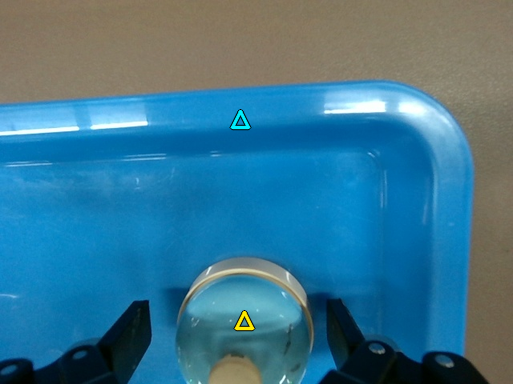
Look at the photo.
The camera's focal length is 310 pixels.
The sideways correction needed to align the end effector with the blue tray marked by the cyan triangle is 0.004 m to the right.
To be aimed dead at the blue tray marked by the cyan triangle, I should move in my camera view up.
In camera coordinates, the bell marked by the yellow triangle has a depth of 0.121 m.
